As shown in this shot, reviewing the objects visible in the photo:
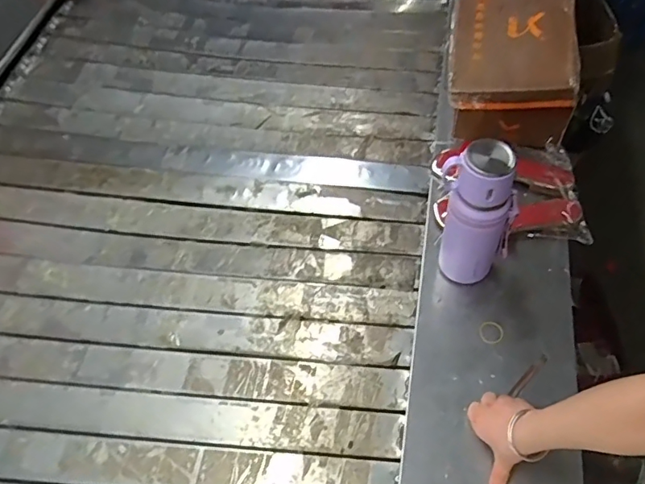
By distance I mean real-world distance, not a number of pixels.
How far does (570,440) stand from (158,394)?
559mm

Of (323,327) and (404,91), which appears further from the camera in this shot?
(404,91)

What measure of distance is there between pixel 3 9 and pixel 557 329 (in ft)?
4.537

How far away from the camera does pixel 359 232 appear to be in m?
0.870

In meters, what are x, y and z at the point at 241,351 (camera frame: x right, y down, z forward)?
(-0.115, 0.166, 0.770)

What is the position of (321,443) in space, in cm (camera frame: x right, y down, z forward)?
(0.1, 27.4, 66.7)

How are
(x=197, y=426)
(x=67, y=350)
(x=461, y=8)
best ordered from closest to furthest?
(x=197, y=426) < (x=67, y=350) < (x=461, y=8)

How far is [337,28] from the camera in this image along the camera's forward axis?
1.203m

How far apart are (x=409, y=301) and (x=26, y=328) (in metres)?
0.570

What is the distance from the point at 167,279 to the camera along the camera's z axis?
2.834 ft

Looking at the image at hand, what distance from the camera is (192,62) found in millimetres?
1167

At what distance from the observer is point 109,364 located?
30.80 inches

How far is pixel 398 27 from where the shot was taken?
120.5 centimetres

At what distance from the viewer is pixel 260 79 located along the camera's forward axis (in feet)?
3.728

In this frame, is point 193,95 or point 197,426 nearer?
point 197,426

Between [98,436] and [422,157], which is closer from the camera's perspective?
[98,436]

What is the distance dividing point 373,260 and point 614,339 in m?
0.836

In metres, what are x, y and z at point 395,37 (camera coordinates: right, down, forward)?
(0.174, -0.450, 1.172)

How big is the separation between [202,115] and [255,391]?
23.12 inches

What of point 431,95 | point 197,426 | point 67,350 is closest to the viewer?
point 197,426

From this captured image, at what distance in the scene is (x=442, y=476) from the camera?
0.592m

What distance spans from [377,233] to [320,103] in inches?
13.64

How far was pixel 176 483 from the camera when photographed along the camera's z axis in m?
0.664
